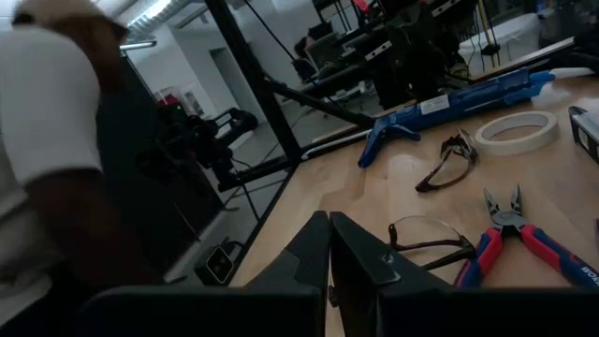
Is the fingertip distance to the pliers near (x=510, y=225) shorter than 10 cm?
No

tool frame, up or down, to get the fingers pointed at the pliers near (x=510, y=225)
Down

